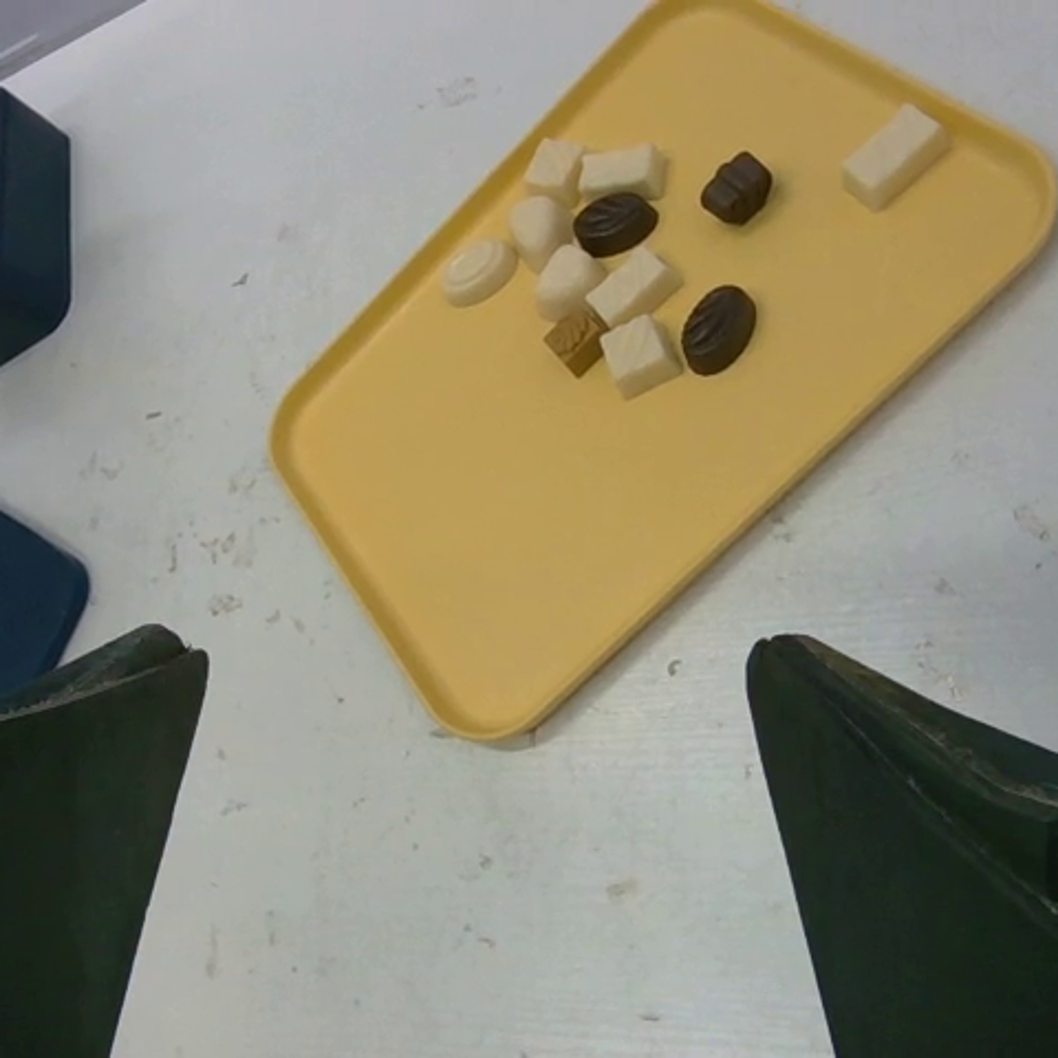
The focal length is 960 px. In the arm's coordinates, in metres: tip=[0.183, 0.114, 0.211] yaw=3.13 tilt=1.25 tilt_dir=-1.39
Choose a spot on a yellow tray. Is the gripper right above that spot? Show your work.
Yellow tray: pixel (525, 501)
Going straight down, the gripper lands at: (780, 754)
Error right in the image ≈ -0.097 m
Error up in the image ≈ 0.110 m
Image right, in the arm's axes = (cos(yaw), sin(yaw)) = (cos(3.13), sin(3.13)) = (-1.000, 0.012)
Image up, in the arm's axes = (-sin(yaw), cos(yaw)) = (-0.012, -1.000)
Move = error right × image right + error up × image up = -0.097 × (-1.000, 0.012) + 0.110 × (-0.012, -1.000) = (0.096, -0.111) m
New position = tip + move = (0.183, 0.114) + (0.096, -0.111) = (0.279, 0.003) m
Length of the move = √(0.096² + (-0.111)²) = 0.147 m
Lined up (within 0.02 m)? 0.147 ≥ 0.02, so no
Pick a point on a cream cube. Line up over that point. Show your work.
Cream cube: pixel (907, 144)
Going straight down, the gripper lands at: (780, 754)
Error right in the image ≈ 0.069 m
Error up in the image ≈ 0.217 m
Image right, in the arm's axes = (cos(yaw), sin(yaw)) = (cos(3.13), sin(3.13)) = (-1.000, 0.012)
Image up, in the arm's axes = (-sin(yaw), cos(yaw)) = (-0.012, -1.000)
Move = error right × image right + error up × image up = 0.069 × (-1.000, 0.012) + 0.217 × (-0.012, -1.000) = (-0.072, -0.216) m
New position = tip + move = (0.183, 0.114) + (-0.072, -0.216) = (0.111, -0.102) m
Length of the move = √((-0.072)² + (-0.216)²) = 0.228 m
Already lined up (within 0.02 m)? 0.228 ≥ 0.02, so no
